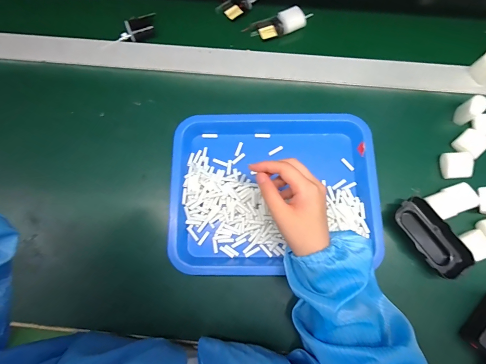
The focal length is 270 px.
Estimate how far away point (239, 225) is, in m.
0.375
